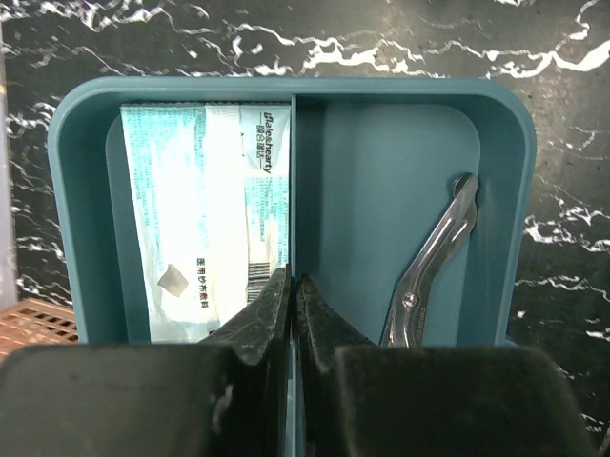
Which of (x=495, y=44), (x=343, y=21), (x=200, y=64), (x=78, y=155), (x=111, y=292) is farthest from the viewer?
(x=200, y=64)

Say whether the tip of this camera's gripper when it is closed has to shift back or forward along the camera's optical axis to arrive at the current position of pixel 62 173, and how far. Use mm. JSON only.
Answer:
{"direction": "back", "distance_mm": 27}

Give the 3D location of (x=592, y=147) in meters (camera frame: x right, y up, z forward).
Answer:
(0.227, 0.065, 0.285)

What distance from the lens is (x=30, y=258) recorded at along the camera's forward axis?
49.7 cm

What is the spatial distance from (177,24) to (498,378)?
0.42 meters

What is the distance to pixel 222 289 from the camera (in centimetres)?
14.5

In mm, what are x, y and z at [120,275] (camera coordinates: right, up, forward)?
(-73, -19, 154)

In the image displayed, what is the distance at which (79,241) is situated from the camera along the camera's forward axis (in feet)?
0.43

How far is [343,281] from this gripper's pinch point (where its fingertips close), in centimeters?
2.4

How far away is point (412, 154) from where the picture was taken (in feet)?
0.48

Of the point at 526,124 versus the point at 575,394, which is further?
the point at 575,394

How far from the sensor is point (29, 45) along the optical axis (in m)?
0.42

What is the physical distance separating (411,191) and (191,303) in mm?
98

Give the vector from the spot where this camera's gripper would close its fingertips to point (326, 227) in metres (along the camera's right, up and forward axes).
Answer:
(0.013, 0.020, 0.005)

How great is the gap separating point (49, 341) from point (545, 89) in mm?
552

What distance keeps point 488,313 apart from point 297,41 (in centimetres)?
28.7

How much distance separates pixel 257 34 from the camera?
34.2cm

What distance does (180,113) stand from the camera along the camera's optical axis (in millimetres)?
129

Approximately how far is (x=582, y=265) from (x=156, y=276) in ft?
1.09

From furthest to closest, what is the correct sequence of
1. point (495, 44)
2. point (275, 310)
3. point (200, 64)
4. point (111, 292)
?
point (200, 64) > point (495, 44) > point (111, 292) > point (275, 310)

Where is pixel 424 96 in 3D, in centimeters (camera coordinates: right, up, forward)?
(4.2, 4.5, 12.4)

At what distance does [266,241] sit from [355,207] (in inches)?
1.53

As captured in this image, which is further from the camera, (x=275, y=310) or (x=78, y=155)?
(x=78, y=155)

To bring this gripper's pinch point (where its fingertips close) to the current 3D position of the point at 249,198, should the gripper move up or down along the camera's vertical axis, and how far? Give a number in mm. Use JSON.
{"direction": "up", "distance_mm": 31}

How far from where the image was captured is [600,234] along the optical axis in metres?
0.30

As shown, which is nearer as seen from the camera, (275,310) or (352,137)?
(275,310)

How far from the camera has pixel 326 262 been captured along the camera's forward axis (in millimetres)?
158
